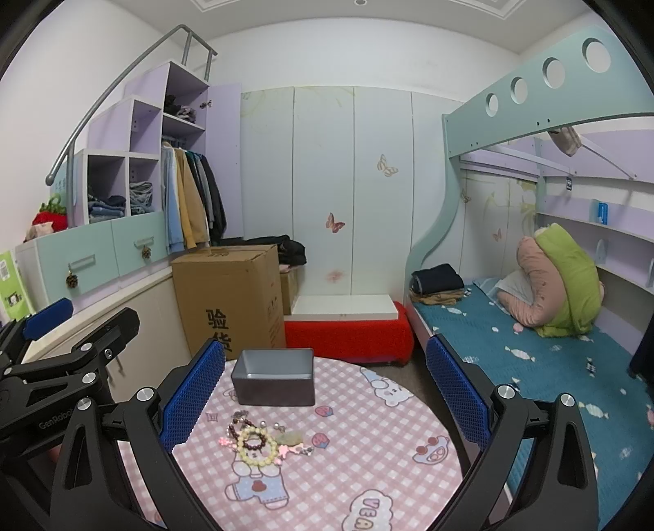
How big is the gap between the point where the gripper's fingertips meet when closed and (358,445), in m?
0.301

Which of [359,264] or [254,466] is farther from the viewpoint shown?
[359,264]

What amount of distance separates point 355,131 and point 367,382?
1.540 m

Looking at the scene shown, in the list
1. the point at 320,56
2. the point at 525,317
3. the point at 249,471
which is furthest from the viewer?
the point at 320,56

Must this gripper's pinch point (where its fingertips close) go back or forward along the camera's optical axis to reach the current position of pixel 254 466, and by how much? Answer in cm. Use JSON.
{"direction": "forward", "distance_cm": 14.8}

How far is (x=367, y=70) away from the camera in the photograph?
133.5 cm

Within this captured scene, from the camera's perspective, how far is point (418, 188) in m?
1.551

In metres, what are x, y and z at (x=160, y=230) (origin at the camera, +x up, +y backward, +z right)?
(0.207, -1.068, -0.815)

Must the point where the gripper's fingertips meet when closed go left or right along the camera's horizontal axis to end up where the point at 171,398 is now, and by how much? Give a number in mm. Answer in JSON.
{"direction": "left", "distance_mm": 52}

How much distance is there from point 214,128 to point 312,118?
2.233ft

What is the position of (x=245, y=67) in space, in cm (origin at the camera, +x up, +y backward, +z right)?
(152.1, -135.1, -57.5)

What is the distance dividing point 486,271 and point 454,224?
0.478 metres

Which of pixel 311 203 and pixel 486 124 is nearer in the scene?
pixel 486 124

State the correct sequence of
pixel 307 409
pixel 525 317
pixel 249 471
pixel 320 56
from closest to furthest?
pixel 249 471, pixel 307 409, pixel 525 317, pixel 320 56

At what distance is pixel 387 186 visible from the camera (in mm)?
1567

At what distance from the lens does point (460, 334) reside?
3.616ft

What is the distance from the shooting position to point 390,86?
1.361 metres

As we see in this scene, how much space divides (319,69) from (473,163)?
1.272 metres

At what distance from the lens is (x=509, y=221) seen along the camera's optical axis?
60.14 inches

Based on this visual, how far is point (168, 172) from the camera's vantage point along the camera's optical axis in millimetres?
1063

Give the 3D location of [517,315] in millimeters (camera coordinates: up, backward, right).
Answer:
(-252, -1132, 1132)

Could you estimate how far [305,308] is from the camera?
1.603 meters

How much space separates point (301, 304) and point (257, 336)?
59.5 centimetres

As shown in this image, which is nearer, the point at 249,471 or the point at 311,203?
the point at 249,471

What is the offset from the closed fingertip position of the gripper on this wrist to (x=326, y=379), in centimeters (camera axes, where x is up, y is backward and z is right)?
(-18.3, -35.4, 0.7)

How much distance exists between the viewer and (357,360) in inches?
59.70

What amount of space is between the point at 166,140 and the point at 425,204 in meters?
1.780
